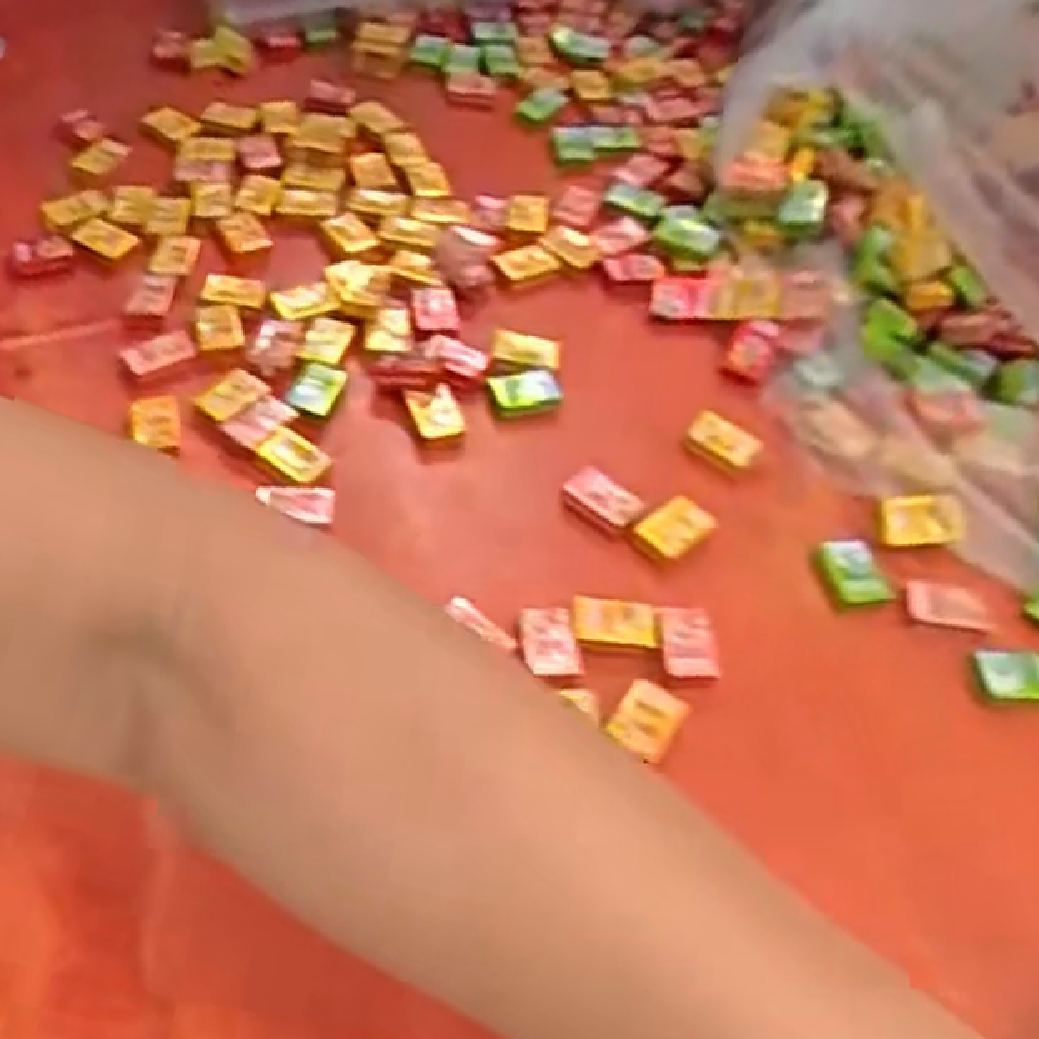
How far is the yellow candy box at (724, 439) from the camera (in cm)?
43.0
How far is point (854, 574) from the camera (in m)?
0.391
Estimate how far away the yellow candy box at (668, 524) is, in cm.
40.4
